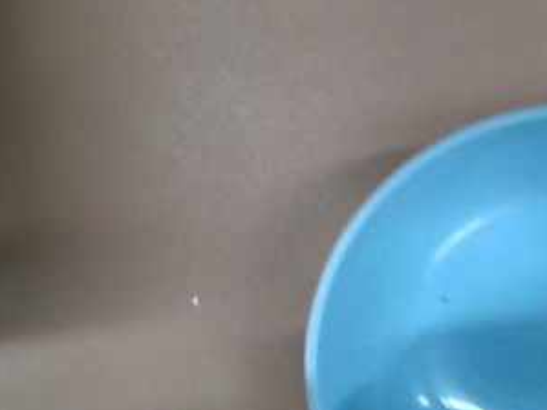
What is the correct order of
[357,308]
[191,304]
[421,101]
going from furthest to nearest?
[191,304], [421,101], [357,308]

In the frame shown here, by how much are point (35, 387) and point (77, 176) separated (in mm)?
73

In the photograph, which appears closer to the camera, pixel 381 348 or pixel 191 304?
pixel 381 348

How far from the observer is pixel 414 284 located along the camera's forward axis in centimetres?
20.3

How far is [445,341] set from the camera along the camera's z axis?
0.21m

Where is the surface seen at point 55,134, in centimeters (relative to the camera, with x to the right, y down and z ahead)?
(-6.8, -2.3, 24.0)

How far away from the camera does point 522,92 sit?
20.9 centimetres

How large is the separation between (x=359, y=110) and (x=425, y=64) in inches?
0.97

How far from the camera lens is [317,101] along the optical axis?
22.2 centimetres

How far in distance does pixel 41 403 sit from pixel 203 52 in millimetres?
129

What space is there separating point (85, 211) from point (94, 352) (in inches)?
1.84

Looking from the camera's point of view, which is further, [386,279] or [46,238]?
[46,238]

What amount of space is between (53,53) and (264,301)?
103 millimetres

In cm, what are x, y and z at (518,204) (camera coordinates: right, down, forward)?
(7.1, 0.0, 19.8)

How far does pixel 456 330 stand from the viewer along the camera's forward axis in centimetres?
20.5

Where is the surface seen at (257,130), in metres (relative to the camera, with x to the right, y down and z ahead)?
(-0.004, -0.023, 0.227)

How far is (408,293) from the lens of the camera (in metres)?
0.20

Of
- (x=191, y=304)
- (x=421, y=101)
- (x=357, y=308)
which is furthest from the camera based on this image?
(x=191, y=304)

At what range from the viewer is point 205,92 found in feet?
0.75

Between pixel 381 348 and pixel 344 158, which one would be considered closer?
pixel 381 348

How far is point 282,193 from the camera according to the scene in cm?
22.7

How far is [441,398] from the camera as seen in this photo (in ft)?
0.68

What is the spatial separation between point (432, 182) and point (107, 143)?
0.11 metres
